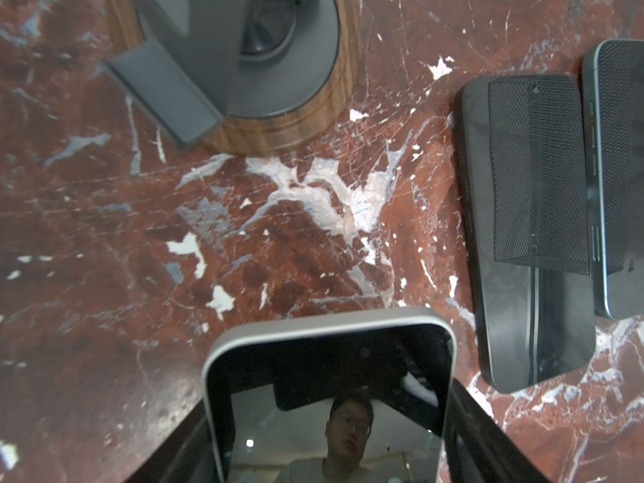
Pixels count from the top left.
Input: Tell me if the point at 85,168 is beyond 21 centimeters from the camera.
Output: No
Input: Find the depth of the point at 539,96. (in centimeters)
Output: Approximately 12.9 centimeters
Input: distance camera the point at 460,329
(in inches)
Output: Approximately 5.3 inches
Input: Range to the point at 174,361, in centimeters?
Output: Approximately 11.1 centimeters
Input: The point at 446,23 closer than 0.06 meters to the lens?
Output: No
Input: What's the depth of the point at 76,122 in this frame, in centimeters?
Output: Approximately 10.3 centimeters
